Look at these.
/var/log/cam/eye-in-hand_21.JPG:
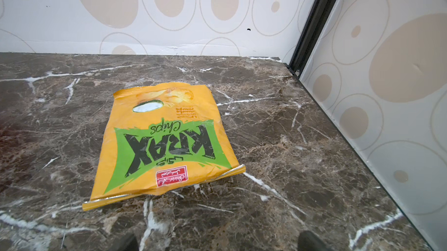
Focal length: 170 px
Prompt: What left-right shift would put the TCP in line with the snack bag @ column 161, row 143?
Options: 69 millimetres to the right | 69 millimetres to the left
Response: 69 millimetres to the left

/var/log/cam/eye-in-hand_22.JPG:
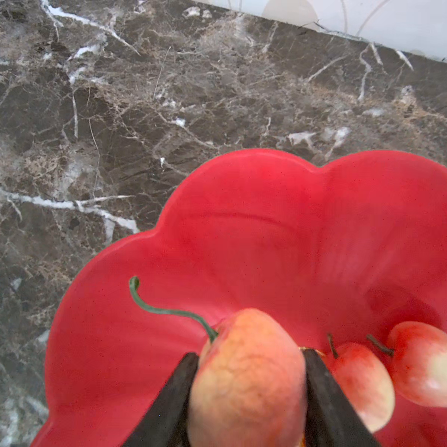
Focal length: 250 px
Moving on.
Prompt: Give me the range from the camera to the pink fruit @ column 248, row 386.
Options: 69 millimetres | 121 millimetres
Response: 69 millimetres

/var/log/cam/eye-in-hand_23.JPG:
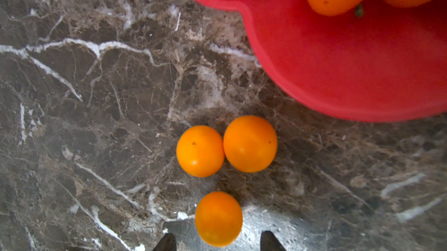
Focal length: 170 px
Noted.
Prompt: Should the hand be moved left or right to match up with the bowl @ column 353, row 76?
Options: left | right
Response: right

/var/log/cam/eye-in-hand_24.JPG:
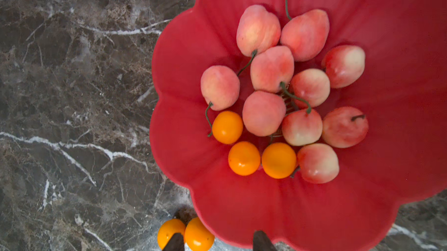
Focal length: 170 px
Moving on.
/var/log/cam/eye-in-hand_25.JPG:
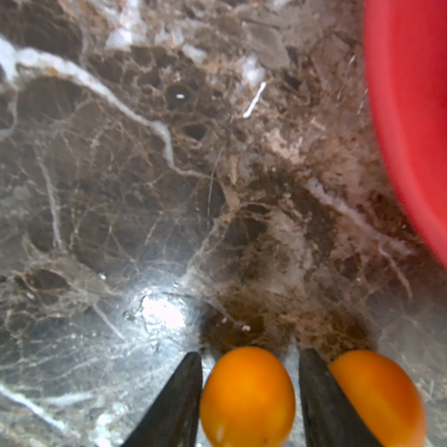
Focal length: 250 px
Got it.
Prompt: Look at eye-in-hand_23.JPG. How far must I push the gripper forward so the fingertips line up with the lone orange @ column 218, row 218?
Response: 11 millimetres

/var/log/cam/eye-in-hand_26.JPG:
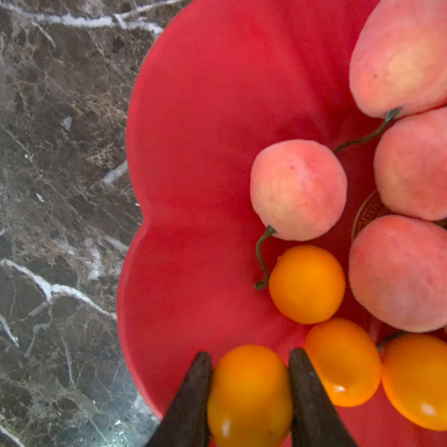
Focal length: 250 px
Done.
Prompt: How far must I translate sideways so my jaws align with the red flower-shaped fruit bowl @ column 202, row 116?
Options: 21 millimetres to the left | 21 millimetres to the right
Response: 21 millimetres to the left

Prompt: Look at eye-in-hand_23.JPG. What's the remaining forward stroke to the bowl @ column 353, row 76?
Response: 12 millimetres

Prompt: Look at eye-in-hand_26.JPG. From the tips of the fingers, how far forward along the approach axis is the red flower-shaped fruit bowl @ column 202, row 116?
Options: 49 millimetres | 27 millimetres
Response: 49 millimetres

